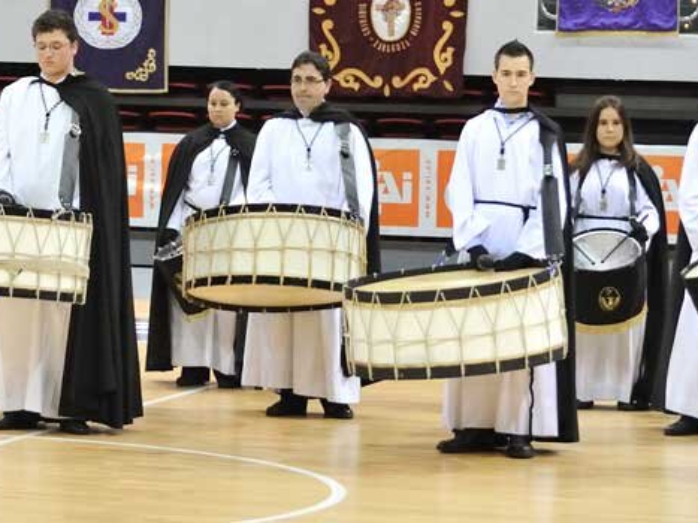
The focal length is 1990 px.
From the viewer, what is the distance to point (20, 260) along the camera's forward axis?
7.48 meters

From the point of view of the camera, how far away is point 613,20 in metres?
19.5

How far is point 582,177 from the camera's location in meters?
10.2

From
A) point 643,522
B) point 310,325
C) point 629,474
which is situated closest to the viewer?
point 643,522

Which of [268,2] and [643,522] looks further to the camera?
[268,2]

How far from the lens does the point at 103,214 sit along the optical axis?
329 inches

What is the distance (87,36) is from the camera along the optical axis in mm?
20115

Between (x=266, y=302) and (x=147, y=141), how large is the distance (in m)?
10.1

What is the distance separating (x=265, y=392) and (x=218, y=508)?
438cm

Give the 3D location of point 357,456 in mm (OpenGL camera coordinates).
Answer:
(36, -788, -8027)

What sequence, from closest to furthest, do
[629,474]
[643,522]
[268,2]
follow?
[643,522], [629,474], [268,2]

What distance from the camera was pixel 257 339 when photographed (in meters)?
9.91

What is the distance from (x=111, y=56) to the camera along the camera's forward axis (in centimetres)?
2014

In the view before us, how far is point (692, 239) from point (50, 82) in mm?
3138

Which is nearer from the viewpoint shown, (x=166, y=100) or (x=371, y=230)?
(x=371, y=230)

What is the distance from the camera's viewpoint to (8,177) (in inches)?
325

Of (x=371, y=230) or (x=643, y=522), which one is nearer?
(x=643, y=522)

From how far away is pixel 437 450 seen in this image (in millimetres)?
8308

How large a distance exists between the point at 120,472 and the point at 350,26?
13.0 metres

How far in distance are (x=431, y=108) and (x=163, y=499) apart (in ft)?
44.5

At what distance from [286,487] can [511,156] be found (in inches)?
73.1

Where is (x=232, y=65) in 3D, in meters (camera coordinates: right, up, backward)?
(-1.20, 2.02, -20.40)

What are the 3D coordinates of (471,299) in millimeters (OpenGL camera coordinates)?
(444, -138, -7208)
